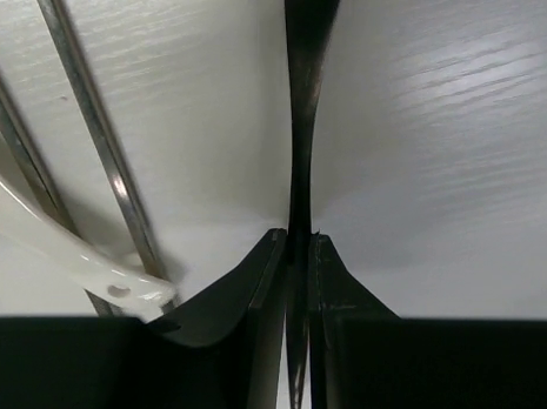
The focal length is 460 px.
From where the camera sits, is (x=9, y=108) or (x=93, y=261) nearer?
(x=9, y=108)

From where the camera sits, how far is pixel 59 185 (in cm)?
14.7

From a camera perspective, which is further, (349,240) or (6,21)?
(349,240)

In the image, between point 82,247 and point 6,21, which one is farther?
point 82,247

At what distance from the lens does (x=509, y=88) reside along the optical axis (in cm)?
13.3

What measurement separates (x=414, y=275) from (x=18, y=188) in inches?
5.48

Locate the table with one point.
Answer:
(502, 80)

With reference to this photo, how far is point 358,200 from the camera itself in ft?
0.508

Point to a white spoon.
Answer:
(44, 245)

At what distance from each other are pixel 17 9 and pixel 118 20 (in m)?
0.024

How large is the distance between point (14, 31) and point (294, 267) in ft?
0.342

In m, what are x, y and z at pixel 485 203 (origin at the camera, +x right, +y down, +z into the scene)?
(0.075, 0.000, 0.158)

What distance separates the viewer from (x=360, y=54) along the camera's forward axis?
0.126m

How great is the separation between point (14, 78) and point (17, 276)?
7.3 centimetres

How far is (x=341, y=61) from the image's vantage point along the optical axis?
0.417 ft

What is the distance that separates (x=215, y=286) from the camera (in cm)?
9.9

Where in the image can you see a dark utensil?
[312,45]

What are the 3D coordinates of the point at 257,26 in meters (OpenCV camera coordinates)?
(-0.004, -0.047, 0.121)

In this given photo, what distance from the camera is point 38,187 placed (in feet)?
0.479

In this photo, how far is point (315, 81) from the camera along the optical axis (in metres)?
0.127
